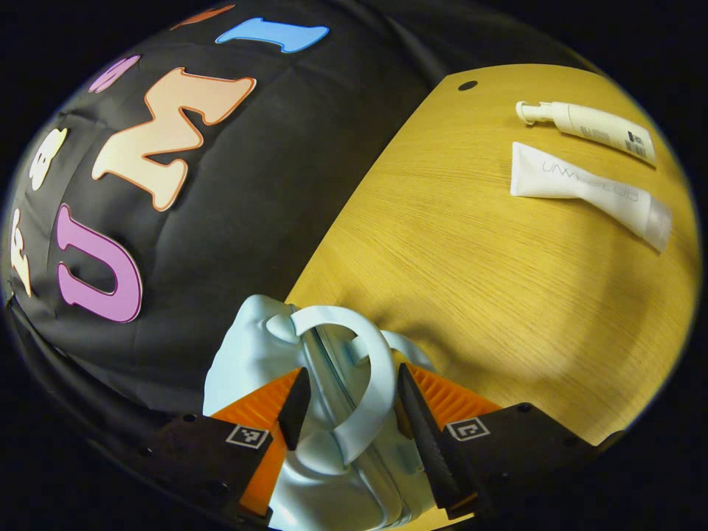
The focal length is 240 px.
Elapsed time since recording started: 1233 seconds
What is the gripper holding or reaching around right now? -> Its fingers are around the handle of a pale blue case, though it's hard to tell whether they are gripping it firmly.
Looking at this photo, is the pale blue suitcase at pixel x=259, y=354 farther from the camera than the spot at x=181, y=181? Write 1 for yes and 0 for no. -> 0
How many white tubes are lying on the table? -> There are two white tubes on the table.
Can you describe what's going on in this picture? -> A gripper with orange and black fingers is positioned around the handle of a pale blue case at the edge of a wooden table. Two white tubes lie on the far side of the table. To the left, a black cloth is decorated with large colourful letters.
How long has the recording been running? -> 1233 seconds
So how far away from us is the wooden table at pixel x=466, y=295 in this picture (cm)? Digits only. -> 18.7
